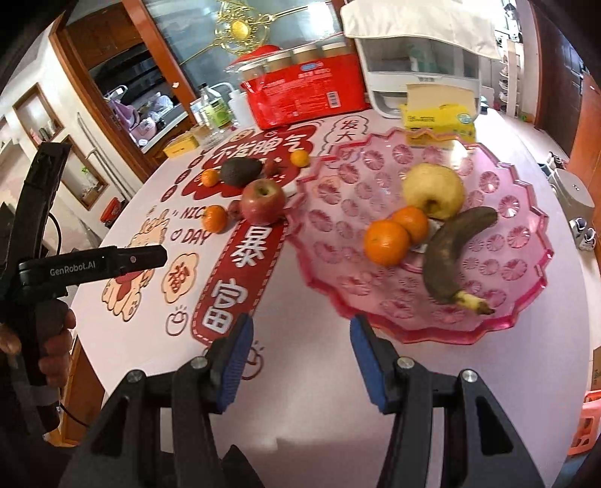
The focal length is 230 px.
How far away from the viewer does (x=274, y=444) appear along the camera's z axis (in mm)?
164

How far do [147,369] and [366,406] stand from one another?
29.5cm

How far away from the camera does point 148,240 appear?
43.2 cm

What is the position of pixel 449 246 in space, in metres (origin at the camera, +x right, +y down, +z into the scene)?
(0.139, -0.012, 0.184)

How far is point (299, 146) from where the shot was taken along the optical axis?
43.6 centimetres

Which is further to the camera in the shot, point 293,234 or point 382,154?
point 382,154

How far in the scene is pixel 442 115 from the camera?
0.275 meters

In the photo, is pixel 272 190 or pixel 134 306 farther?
pixel 134 306

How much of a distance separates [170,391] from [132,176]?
177.7 cm

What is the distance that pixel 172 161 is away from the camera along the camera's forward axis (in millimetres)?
705

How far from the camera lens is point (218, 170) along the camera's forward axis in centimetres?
49.5

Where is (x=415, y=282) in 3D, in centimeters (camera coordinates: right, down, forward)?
(11.0, 2.3, 20.2)

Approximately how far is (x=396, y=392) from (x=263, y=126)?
62.2cm

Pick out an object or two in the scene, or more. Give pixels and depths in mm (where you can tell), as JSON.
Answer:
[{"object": "red apple", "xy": [263, 201], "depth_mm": 284}, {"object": "pink scalloped fruit plate", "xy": [526, 285]}, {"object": "dark banana", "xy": [451, 255], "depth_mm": 177}, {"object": "yellow tissue box", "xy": [438, 120], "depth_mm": 278}, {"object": "yellow apple", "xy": [434, 190], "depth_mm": 198}]

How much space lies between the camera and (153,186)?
2.060 feet

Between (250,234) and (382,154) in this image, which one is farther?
(250,234)

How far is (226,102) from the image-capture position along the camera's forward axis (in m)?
0.625

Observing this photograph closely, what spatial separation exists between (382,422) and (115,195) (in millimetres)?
1980
